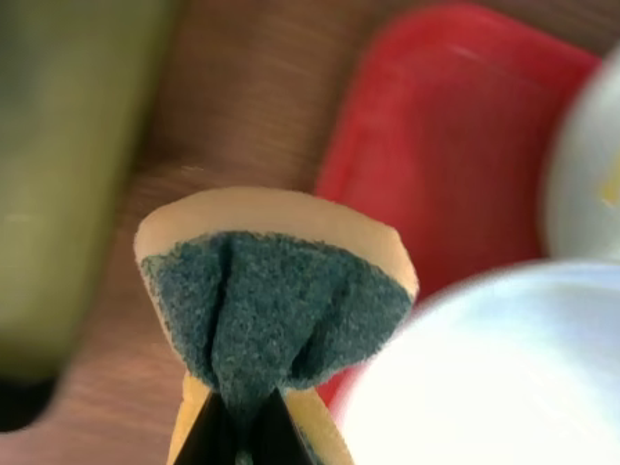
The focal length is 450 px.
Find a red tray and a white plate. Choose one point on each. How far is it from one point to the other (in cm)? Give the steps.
Red tray: pixel (467, 83), depth ≈ 23.0 cm
White plate: pixel (617, 186), depth ≈ 23.4 cm
Offset in the image plane ≈ 9.7 cm
Depth offset = 23.4 - 23.0 = 0.4 cm
Total distance = √(offset in the image plane² + depth offset²) = √(9.7² + 0.4²) = 9.7 cm
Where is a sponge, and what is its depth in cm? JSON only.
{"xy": [280, 277], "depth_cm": 7.9}
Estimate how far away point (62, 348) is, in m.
0.22
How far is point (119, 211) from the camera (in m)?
0.22
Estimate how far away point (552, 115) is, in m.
0.24
